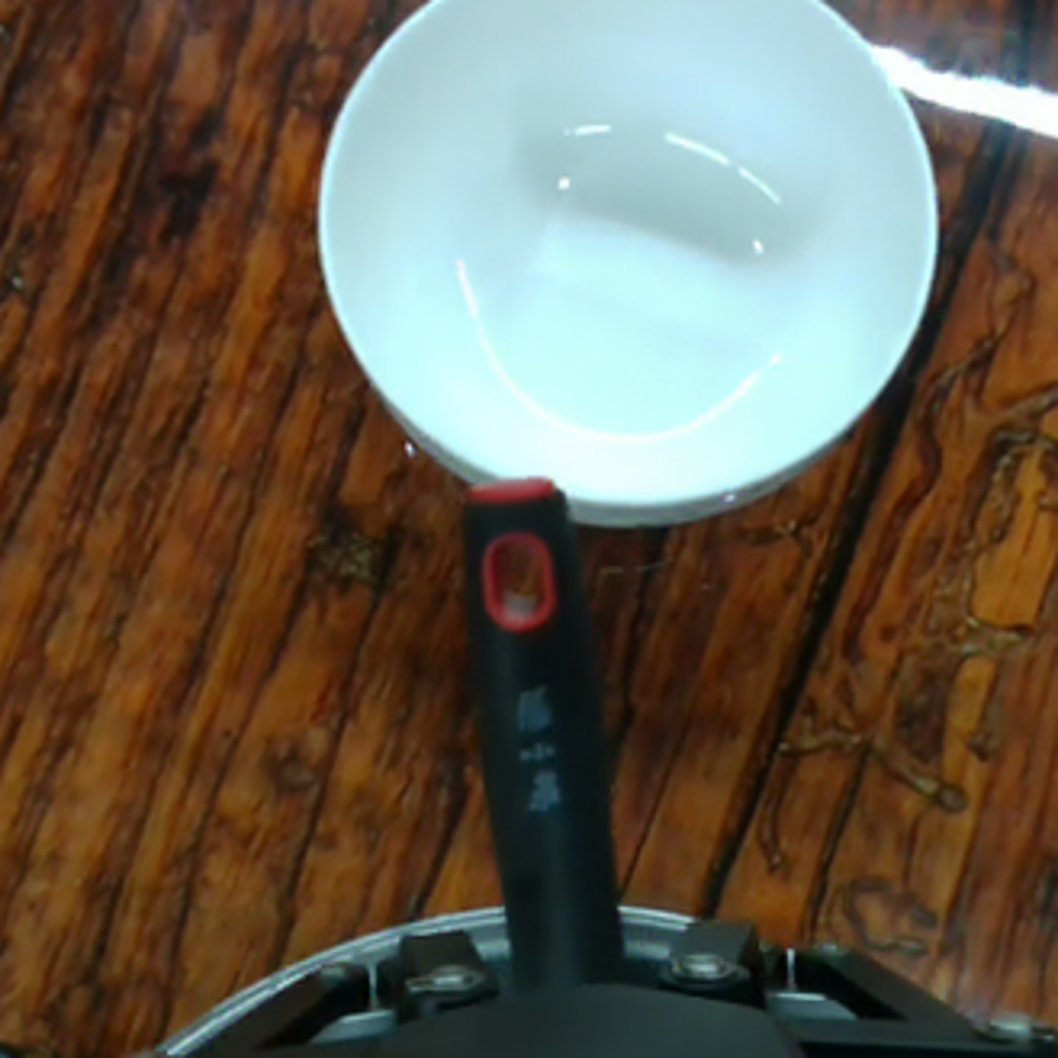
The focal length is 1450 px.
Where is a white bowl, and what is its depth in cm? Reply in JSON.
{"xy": [631, 184], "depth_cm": 42.9}
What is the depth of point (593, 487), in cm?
39.3
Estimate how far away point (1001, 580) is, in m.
0.420
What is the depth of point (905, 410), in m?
0.432
